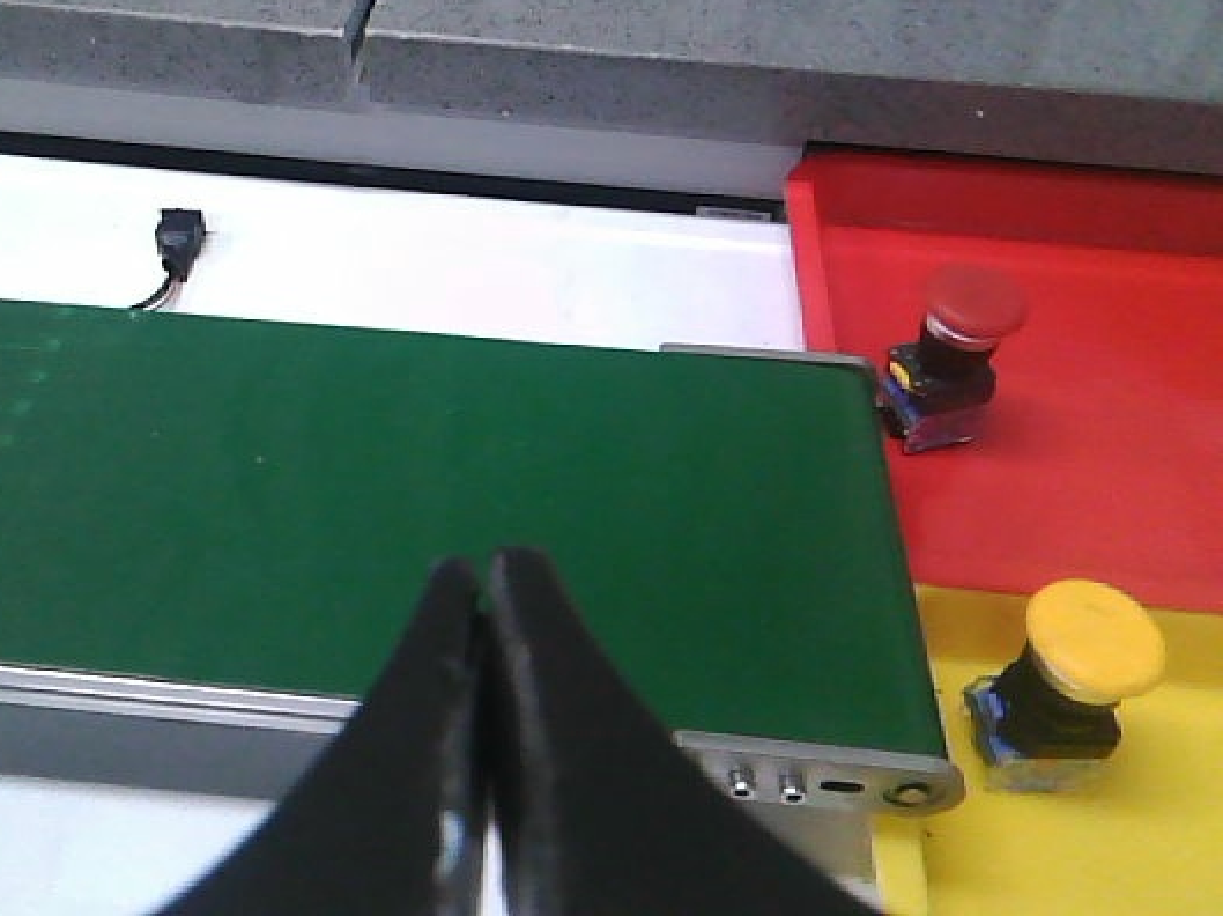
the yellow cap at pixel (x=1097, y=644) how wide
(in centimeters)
roughly 3.7 cm

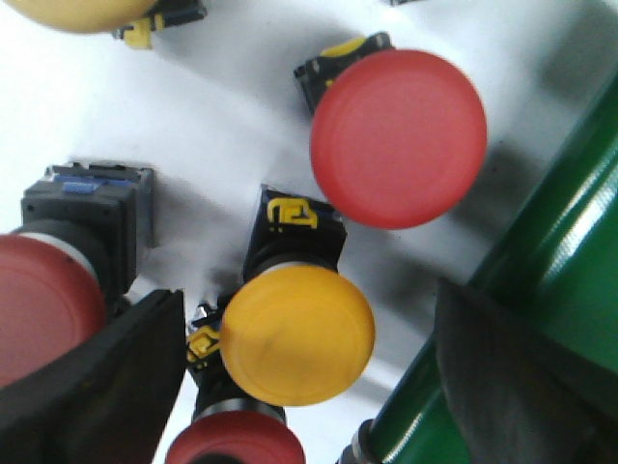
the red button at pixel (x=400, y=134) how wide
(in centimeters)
roughly 3.7 cm

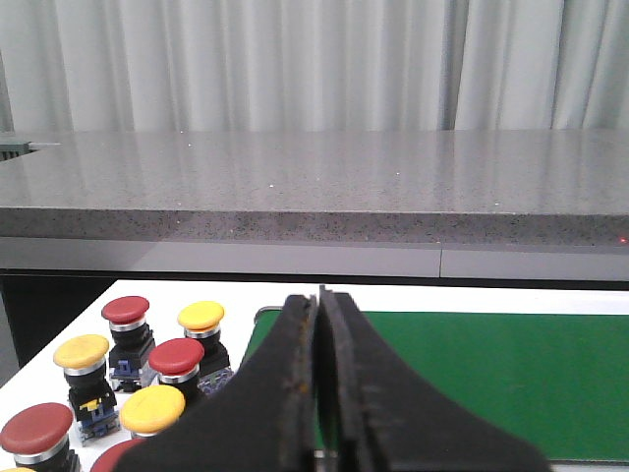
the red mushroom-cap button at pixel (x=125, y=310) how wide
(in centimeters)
roughly 3.5 cm

